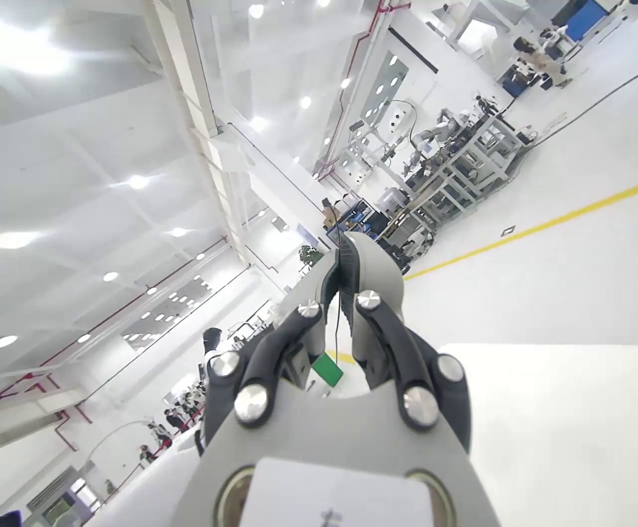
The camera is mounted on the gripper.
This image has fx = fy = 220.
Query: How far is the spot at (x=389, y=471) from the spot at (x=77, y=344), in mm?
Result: 8035 mm
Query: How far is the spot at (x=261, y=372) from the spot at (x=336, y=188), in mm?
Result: 6857 mm
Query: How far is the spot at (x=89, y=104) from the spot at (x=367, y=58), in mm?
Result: 5445 mm
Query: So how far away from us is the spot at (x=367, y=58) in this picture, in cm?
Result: 540.3 cm
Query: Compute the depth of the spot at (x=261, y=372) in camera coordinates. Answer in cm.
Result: 6.4 cm
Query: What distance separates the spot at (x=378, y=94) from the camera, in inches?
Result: 230.6 in
